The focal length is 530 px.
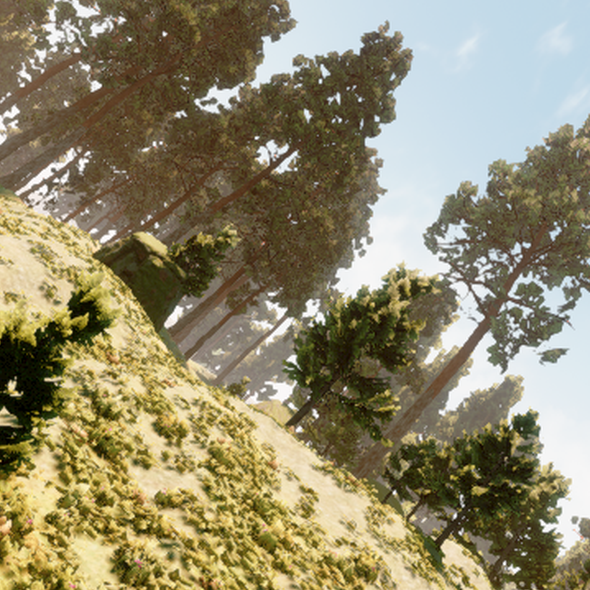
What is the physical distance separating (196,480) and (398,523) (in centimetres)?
834

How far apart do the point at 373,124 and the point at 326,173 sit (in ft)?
21.1

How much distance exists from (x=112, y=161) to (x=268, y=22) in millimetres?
22001

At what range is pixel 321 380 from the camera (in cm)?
2184

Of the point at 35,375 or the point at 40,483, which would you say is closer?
the point at 35,375

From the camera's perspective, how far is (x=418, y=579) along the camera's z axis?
14.6m

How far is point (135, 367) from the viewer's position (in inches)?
653

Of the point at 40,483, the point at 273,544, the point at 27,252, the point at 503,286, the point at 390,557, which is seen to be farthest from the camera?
the point at 503,286

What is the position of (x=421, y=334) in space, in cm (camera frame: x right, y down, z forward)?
(1647, 480, 6668)

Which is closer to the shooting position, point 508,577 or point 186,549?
point 186,549

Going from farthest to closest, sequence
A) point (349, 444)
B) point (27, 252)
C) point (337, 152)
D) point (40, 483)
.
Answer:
point (349, 444), point (337, 152), point (27, 252), point (40, 483)

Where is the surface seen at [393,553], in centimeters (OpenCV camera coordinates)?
(288, 726, 1526)

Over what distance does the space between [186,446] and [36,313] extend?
5.65 meters

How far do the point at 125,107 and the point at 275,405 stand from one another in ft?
117

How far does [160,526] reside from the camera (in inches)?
389

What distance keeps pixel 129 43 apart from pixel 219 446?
36954 millimetres

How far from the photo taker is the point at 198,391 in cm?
1766

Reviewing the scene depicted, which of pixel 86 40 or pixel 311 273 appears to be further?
pixel 311 273

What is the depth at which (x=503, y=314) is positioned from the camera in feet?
159

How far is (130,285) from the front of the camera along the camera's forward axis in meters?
24.8

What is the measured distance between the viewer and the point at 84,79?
7425 cm

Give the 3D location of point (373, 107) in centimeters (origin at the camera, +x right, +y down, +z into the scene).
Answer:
(665, -1562, 4214)

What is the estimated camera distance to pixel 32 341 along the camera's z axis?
6.08 m
